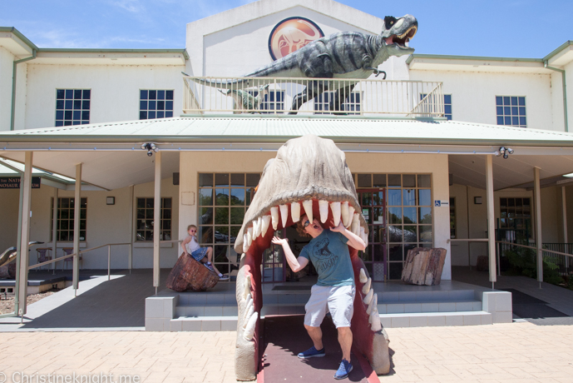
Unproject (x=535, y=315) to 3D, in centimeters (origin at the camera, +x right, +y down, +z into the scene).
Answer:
(406, 202, 577)

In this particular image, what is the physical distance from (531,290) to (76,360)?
8.16 metres

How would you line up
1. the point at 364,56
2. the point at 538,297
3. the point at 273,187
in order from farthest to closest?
1. the point at 364,56
2. the point at 538,297
3. the point at 273,187

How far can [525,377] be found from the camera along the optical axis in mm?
3546

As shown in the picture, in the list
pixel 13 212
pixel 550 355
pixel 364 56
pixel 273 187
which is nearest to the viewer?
pixel 273 187

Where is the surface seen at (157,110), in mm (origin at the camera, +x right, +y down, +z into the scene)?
(-4469, -2811, 12198)

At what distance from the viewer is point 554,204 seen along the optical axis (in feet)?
39.3

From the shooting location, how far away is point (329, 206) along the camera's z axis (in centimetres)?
316

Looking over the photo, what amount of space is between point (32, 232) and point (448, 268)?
39.9 feet

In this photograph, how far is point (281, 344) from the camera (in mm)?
4080

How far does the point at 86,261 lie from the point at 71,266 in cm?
41

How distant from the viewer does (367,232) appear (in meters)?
3.40

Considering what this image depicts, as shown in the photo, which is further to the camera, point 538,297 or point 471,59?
point 471,59

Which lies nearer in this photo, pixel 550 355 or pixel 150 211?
pixel 550 355

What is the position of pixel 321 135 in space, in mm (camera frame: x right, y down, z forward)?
(542, -872, 5476)

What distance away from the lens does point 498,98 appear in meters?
12.9

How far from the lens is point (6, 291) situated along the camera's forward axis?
7.77 metres

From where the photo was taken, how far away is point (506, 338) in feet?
15.6

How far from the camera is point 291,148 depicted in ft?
10.4

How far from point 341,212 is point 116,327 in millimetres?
4149

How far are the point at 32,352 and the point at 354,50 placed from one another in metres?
8.78

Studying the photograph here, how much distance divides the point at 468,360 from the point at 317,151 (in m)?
3.06

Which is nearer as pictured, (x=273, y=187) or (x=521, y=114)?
(x=273, y=187)
